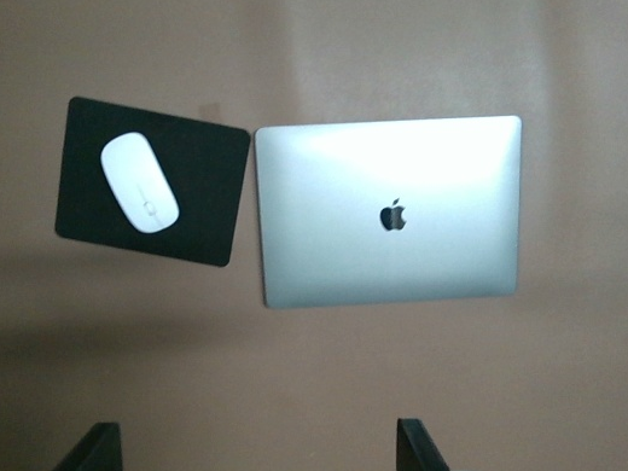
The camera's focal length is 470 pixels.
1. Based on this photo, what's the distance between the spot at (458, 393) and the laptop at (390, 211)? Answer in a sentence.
The distance from the spot at (458, 393) to the laptop at (390, 211) is 24.9 centimeters.
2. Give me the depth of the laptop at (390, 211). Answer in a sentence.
The camera sees the laptop at (390, 211) at a depth of 55.1 centimeters.
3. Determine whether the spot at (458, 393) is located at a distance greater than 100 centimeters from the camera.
No
